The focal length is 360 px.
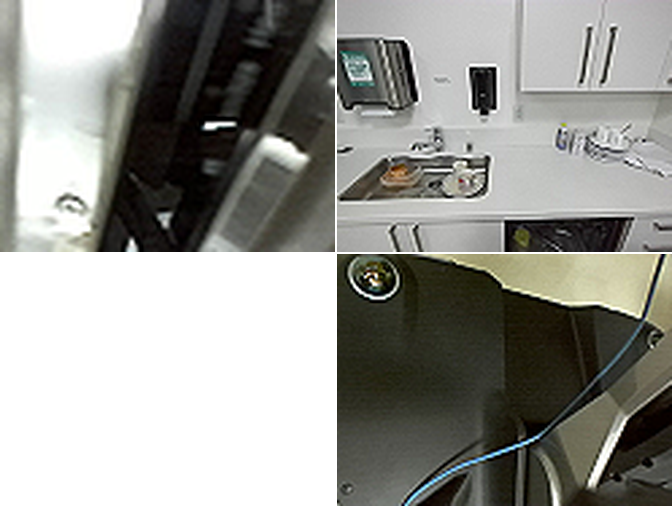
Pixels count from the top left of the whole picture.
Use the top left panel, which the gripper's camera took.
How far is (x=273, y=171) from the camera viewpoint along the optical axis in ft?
0.300

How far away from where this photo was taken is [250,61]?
0.083 m

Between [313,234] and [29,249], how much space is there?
3.38 inches

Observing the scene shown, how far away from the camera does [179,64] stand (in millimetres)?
82

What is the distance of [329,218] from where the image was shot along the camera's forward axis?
9.2 centimetres

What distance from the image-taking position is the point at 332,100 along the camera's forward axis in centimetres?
8.1

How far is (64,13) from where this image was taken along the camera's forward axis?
0.254ft

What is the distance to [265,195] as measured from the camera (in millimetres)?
94

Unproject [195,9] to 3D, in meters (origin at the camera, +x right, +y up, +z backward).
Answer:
(0.006, 0.024, -0.077)

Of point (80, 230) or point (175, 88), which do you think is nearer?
point (175, 88)

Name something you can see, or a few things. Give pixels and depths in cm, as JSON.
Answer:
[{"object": "bright steel panel", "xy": [37, 163], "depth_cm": 9.6}]

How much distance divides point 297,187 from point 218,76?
35 mm

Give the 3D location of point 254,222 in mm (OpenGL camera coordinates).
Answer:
(24, -27, -98)

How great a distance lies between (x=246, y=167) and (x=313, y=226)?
0.024 m

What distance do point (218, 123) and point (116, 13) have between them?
36mm

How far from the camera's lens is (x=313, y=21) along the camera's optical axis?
0.250 feet
